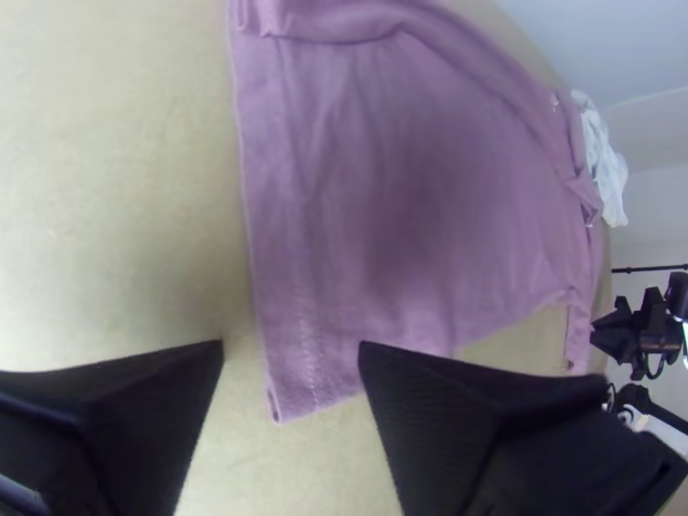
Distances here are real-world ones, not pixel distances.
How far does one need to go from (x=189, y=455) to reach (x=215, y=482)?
44 mm

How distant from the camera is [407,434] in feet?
0.252

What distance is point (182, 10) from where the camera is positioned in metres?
0.104

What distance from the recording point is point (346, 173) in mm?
145

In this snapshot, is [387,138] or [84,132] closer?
[84,132]

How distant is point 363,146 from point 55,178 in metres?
0.133

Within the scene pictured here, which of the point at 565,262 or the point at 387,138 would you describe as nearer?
the point at 387,138

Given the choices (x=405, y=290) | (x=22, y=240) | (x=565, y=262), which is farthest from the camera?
(x=565, y=262)

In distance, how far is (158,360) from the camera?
0.216 feet

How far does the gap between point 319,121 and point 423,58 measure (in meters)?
0.117

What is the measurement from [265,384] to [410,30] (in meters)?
0.238

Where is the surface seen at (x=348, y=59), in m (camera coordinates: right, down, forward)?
(0.006, -0.106, 0.154)

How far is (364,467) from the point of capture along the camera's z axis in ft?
0.476

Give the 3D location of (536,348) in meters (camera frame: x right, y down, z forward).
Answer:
(0.189, 0.084, 0.271)

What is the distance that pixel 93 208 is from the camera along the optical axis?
86 millimetres

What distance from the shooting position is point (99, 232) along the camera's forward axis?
8.7cm

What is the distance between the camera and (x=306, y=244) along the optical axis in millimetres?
131

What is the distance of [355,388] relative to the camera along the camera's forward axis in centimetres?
14.2

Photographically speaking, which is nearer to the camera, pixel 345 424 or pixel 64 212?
pixel 64 212

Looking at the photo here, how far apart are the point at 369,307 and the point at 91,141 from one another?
13.3cm

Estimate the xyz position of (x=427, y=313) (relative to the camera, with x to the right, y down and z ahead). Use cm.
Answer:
(4.5, 2.9, 17.1)

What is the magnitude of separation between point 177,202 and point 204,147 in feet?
0.077

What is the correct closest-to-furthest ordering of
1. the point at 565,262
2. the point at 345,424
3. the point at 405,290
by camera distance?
the point at 345,424, the point at 405,290, the point at 565,262
